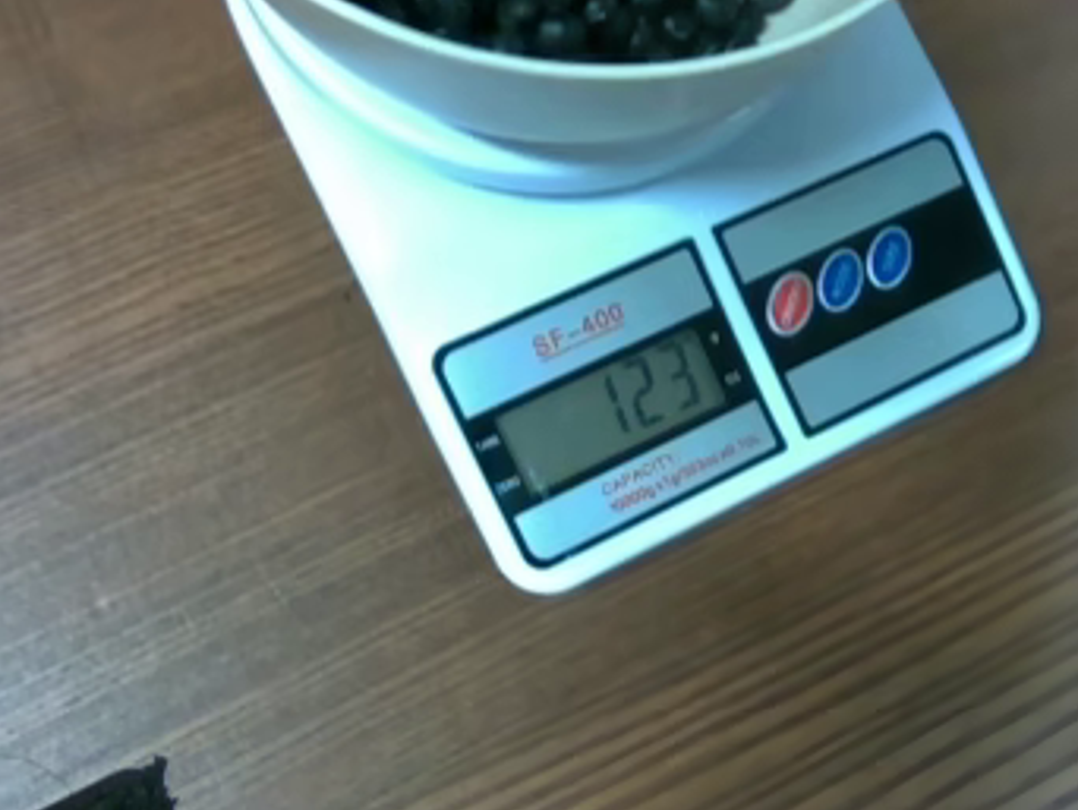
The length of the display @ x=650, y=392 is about 5.1 cm.
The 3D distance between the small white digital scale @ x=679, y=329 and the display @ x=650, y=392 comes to 1.6 cm.
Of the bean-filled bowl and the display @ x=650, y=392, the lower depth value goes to the bean-filled bowl.
